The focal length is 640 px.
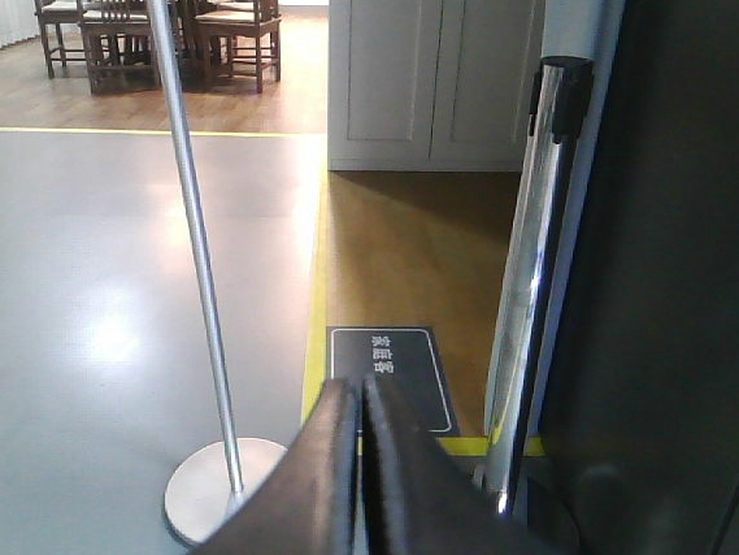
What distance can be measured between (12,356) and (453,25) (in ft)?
6.86

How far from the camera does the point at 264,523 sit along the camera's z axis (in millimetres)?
73

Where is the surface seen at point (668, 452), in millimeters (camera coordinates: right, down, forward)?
(393, 231, 876)

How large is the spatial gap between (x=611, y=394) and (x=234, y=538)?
3.488ft

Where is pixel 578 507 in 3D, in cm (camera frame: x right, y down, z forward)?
(37.1, 40.9, 118.3)

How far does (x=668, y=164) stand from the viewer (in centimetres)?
87.1

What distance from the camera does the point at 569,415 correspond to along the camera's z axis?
1.22 metres

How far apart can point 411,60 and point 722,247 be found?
223.1cm

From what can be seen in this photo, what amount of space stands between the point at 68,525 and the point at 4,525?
0.11m

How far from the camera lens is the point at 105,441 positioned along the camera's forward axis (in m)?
1.36

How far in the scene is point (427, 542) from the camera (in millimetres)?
69

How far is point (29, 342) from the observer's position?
1681mm

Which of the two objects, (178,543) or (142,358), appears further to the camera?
(142,358)

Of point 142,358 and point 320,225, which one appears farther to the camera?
point 320,225

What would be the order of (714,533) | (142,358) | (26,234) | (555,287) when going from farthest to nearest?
1. (26,234)
2. (142,358)
3. (555,287)
4. (714,533)

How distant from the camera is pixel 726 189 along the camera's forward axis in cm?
75.2

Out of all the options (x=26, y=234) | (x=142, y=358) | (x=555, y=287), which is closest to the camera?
(x=555, y=287)

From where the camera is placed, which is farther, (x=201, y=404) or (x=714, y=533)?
(x=201, y=404)

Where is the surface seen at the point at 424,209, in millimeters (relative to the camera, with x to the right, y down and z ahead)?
(215, -272, 2588)

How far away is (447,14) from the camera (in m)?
2.69

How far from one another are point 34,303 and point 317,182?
4.301 feet

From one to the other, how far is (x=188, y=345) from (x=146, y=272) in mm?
455

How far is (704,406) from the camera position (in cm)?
79.5
